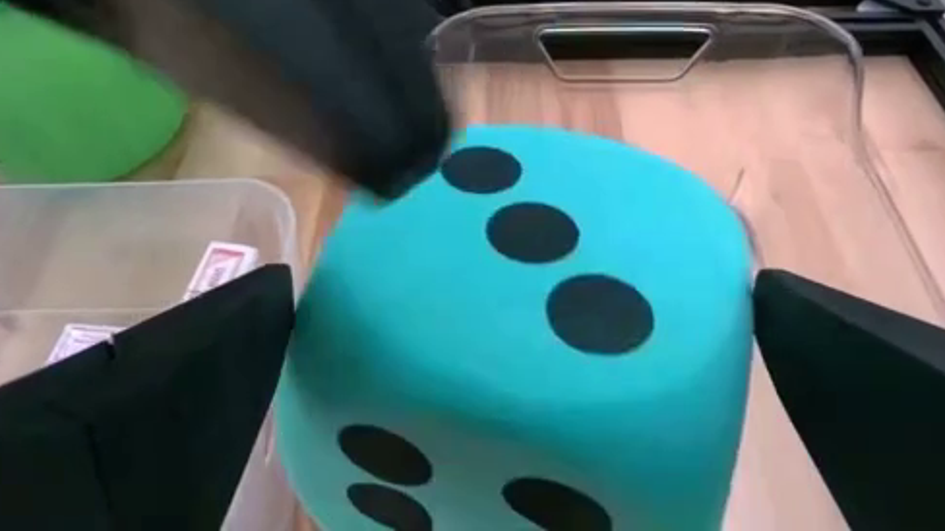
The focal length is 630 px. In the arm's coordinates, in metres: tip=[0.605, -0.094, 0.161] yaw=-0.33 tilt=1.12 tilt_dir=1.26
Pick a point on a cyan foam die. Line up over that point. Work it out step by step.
Cyan foam die: pixel (523, 316)
Going straight down, the gripper lands at: (526, 290)
Offset right in the image ~ -0.001 m
Offset up in the image ~ -0.011 m
Image right, in the arm's axes = (cos(yaw), sin(yaw)) = (cos(-0.33), sin(-0.33)) = (0.946, -0.324)
Image up, in the arm's axes = (-sin(yaw), cos(yaw)) = (0.324, 0.946)
Move = offset right * image right + offset up * image up = -0.001 * (0.946, -0.324) + (-0.011) * (0.324, 0.946) = (-0.005, -0.010) m
Target = tip + move = (0.605, -0.094) + (-0.005, -0.010) = (0.600, -0.104) m
Length of the move = sqrt((-0.005)**2 + (-0.010)**2) = 0.011 m
Lined up before moving (within 0.02 m)? 0.011 < 0.02, so yes
